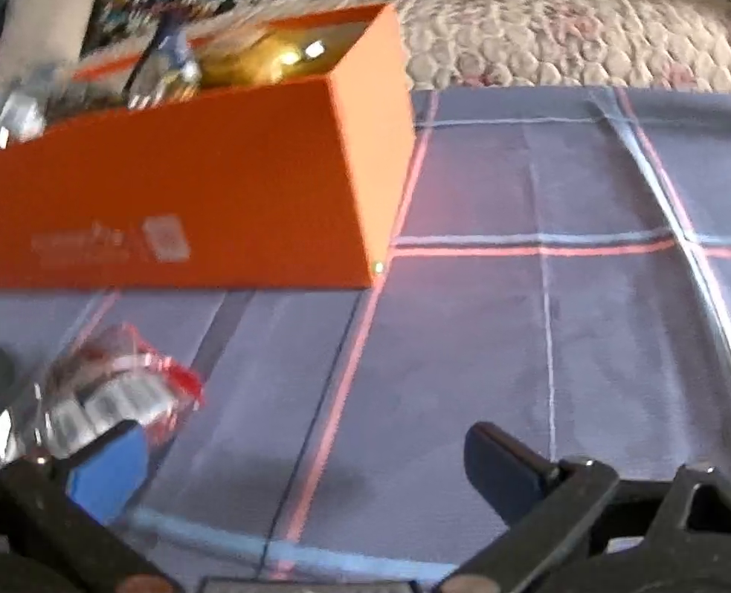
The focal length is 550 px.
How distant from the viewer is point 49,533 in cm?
6.1

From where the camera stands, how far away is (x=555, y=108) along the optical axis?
0.403m

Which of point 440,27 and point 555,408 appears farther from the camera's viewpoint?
point 440,27

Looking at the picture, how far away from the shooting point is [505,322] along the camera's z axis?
0.231m

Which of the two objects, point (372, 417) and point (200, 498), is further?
point (372, 417)

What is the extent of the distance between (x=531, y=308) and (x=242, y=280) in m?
0.138

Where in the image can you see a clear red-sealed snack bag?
(100, 395)

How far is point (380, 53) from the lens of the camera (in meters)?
0.278

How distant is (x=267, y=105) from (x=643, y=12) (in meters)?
0.774

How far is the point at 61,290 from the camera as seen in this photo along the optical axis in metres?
0.307

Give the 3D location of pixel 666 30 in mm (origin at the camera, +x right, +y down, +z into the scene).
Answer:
(465, -397, 680)

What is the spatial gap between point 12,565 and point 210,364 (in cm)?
18.8

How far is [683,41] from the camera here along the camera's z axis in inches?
26.54

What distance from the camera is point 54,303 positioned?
299 millimetres

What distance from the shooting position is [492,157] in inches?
13.78

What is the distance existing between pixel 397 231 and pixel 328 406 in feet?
0.399

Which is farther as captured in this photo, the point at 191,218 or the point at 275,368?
the point at 191,218

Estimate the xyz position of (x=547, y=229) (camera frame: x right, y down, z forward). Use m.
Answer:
(0.095, -0.035, 0.278)
